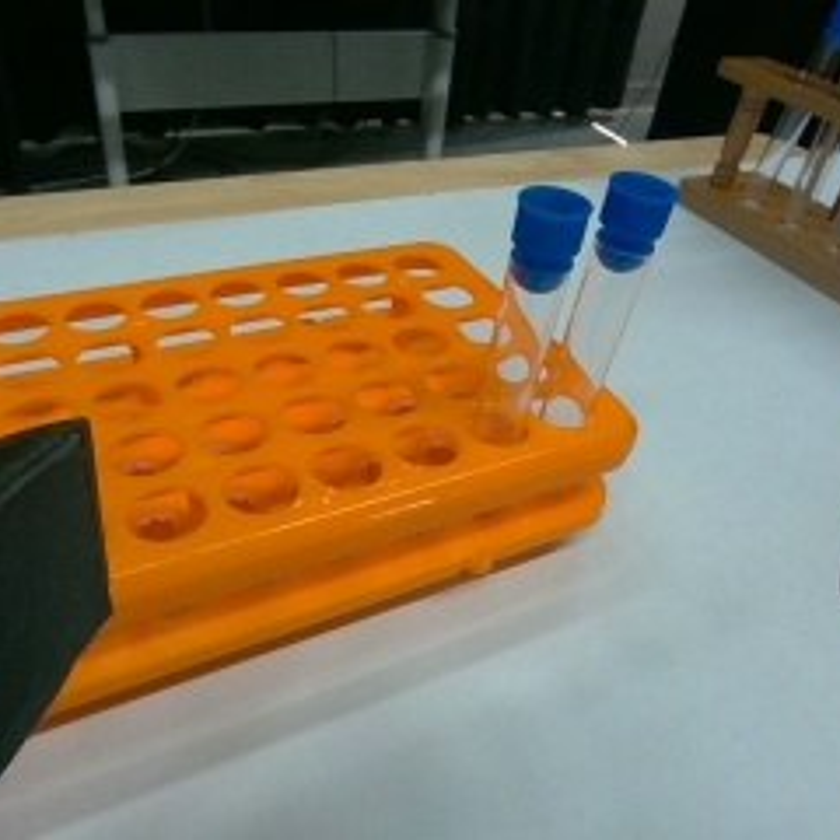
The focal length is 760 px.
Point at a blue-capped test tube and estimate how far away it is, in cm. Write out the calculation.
Position in the image: (554, 211)
Edge pixels: (499, 310), (554, 321)
Apparent span = √((554 − 499)² + (321 − 310)²) = 56 px
Physical span ≈ 1.3 cm
Distance = focal length × physical span ÷ apparent span = 760 × 1.3 ÷ 56 = 17.6 cm
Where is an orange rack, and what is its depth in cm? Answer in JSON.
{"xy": [306, 498], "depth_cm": 18.1}
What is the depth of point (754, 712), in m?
0.203
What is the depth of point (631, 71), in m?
2.630
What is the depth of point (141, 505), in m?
0.176
